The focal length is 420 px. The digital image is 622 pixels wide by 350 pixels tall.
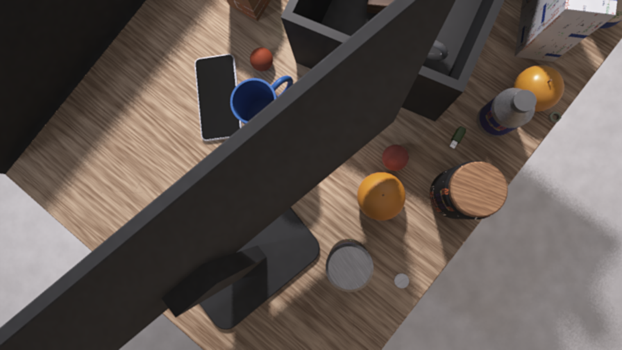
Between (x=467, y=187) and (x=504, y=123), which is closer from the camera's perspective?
(x=467, y=187)

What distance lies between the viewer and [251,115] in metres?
0.725

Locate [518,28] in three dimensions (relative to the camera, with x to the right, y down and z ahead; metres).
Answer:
(0.349, -0.247, 0.702)

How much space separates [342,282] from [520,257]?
3.300ft

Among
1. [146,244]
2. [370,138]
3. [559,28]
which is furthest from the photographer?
[559,28]

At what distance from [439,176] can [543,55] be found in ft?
0.864

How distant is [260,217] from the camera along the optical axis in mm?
454

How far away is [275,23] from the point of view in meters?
0.742

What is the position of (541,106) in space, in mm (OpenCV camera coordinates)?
(354, -105, 644)

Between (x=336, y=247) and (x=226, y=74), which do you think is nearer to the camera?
(x=336, y=247)

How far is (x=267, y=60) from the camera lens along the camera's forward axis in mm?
702

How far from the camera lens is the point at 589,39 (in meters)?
0.693

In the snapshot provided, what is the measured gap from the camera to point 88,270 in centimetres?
20.1

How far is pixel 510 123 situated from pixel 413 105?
0.478 ft

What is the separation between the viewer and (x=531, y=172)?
1.367m

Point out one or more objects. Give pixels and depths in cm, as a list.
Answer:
- coin (401,280): 68.0 cm
- ball (261,59): 69.8 cm
- phone (216,96): 73.0 cm
- box (558,26): 58.1 cm

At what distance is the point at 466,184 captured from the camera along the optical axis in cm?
55.9

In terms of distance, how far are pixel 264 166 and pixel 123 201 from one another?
55.8 cm
